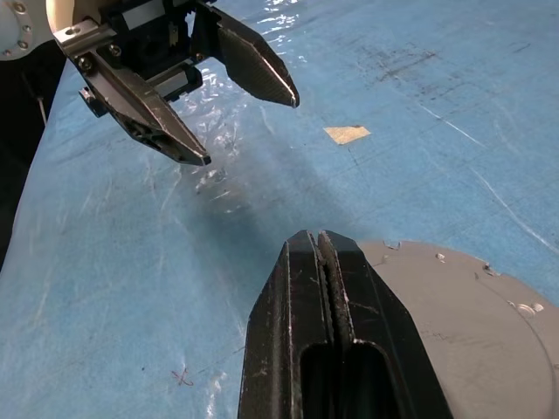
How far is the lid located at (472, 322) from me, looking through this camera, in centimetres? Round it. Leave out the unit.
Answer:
11
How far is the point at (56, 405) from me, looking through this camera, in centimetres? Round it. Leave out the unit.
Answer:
16
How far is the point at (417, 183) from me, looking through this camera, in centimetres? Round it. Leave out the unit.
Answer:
20
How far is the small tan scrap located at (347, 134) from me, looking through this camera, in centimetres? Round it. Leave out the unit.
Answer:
25
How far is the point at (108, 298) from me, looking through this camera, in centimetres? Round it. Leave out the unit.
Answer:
20
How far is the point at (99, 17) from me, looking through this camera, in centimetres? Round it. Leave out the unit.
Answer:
15
